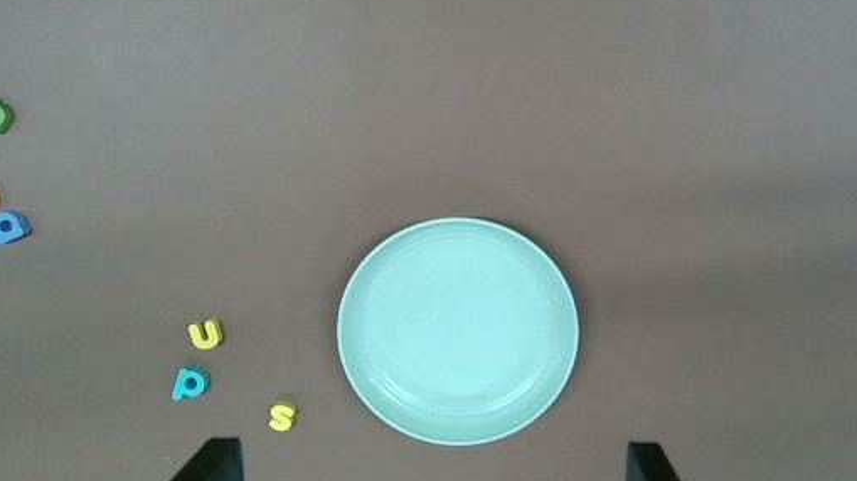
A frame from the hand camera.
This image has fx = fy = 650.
**Question:** Tell me how wide the green plate at column 457, row 330 is. Report lengths in metres. Leave out the unit.
**Answer:** 0.198

**Question:** Give me the depth of the green plate at column 457, row 330. Report lengths in metres. Leave out the unit.
**Answer:** 0.555

